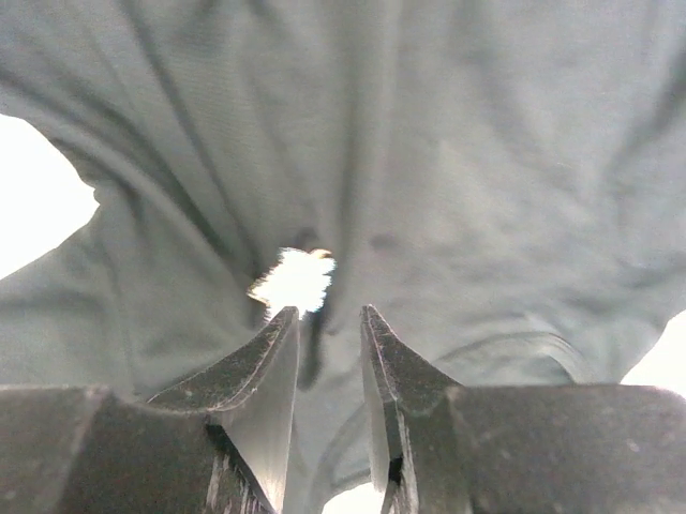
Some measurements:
The z-distance from the camera to the brooch near column 292, row 281 is 189 mm.
The z-distance from the camera to the point at column 366, row 78 is 164 mm.
The z-distance from the camera to the point at column 573, row 211 is 228 mm.
The z-distance from the camera to the point at column 267, row 200 is 171 mm.
The z-distance from the camera to the point at column 339, row 351 is 215 mm.
